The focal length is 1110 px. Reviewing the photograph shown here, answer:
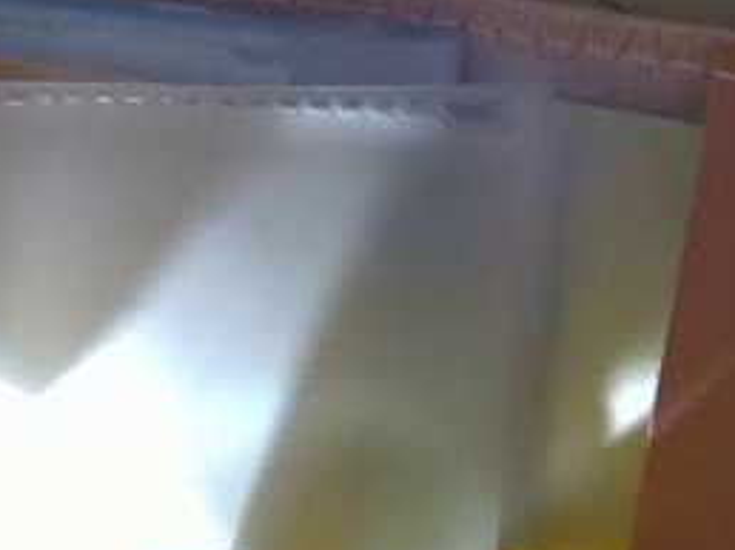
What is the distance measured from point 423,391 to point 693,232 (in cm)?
2.4

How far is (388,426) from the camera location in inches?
3.54

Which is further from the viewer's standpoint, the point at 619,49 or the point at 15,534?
the point at 15,534

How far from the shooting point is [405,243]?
0.084 metres

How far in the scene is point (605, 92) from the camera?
7.9cm

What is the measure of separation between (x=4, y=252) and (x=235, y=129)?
0.025 metres

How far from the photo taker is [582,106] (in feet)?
0.262

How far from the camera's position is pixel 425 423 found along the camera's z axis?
89 millimetres

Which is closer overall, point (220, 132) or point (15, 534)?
point (220, 132)

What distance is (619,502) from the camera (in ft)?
0.290

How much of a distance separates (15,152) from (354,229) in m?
0.030

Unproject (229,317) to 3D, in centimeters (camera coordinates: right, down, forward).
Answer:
(-1.1, 0.3, 8.9)

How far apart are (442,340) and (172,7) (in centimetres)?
3.5

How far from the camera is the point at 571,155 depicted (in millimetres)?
81

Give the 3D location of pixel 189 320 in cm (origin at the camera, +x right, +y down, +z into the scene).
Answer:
(-1.4, 0.4, 9.1)

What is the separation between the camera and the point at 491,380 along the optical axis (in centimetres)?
8.7

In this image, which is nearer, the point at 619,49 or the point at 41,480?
the point at 619,49

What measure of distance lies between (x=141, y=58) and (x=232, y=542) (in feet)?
0.140

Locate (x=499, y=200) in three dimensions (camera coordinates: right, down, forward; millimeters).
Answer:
(10, -6, 82)

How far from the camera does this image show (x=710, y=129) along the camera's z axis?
7.7 cm
